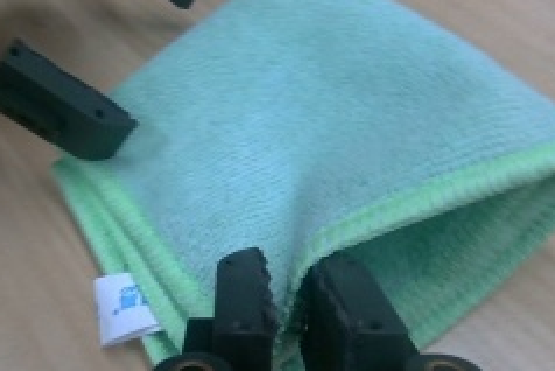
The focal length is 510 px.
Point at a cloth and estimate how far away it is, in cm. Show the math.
Position in the image: (339, 134)
Endpoints: (157, 313), (473, 47)
Size in the image = √((473 - 157)² + (313 - 47)²) = 413 px
Actual size ≈ 10.2 cm
Distance = focal length × actual size / size in the image = 510 × 10.2 / 413 = 12.6 cm
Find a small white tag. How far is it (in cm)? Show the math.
Position in the image: (127, 320)
Endpoints: (99, 313), (146, 299)
Size in the image = √((146 - 99)² + (313 - 299)²) = 49 px
Actual size ≈ 1.3 cm
Distance = focal length × actual size / size in the image = 510 × 1.3 / 49 = 13.5 cm
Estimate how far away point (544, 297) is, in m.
0.139
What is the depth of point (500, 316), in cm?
13.5
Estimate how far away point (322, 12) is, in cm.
15.5
